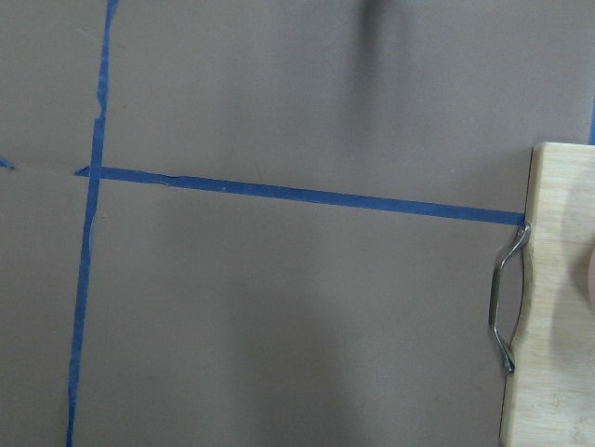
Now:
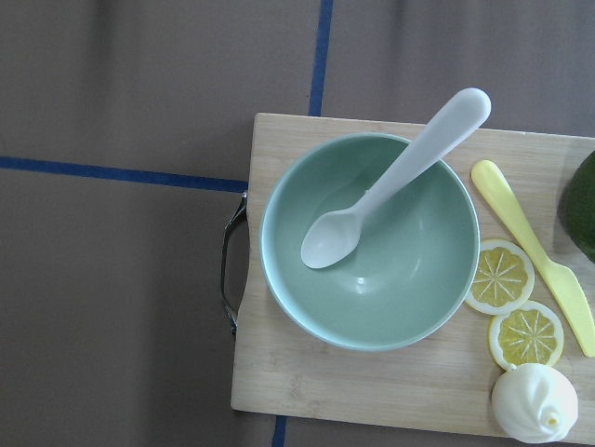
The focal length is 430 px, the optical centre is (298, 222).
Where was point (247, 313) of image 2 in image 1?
[529, 352]
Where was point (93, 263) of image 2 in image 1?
[352, 295]
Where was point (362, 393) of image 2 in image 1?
out of view
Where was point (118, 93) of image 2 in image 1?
[382, 119]
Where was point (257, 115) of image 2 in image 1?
[545, 144]
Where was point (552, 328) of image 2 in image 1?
out of view
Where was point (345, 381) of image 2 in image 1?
out of view
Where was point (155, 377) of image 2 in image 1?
[417, 414]
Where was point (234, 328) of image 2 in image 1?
[511, 366]
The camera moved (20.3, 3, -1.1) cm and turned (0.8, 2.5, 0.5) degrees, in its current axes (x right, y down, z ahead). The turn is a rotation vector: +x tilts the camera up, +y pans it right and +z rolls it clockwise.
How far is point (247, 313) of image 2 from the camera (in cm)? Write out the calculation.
Same point in image 1: (529, 352)
Lens distortion: small
With the camera's turn undone = (529, 352) rotated by (-0.8, -2.5, -0.5) degrees = (507, 354)
Parallax in x = 507 - 247 = 260 px
Pixels from centre = 507 - 298 = 209 px
Depth = (focal length * move right - pixels from centre * move ahead) / parallax = (430 * 20.3 - 209 * (-1.1)) / 260 = (8729 - (-229.9)) / 260 = 8958.9 / 260 = 34.5 cm
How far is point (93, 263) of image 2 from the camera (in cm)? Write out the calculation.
Same point in image 1: (352, 295)
Lens distortion: small
With the camera's turn undone = (352, 295) rotated by (-0.8, -2.5, -0.5) degrees = (334, 300)
Parallax in x = 334 - 93 = 241 px
Pixels from centre = 334 - 298 = 36 px
Depth = (focal length * move right - pixels from centre * move ahead) / parallax = (430 * 20.3 - 36 * (-1.1)) / 241 = (8729 - (-39.6)) / 241 = 8768.6 / 241 = 36.4 cm
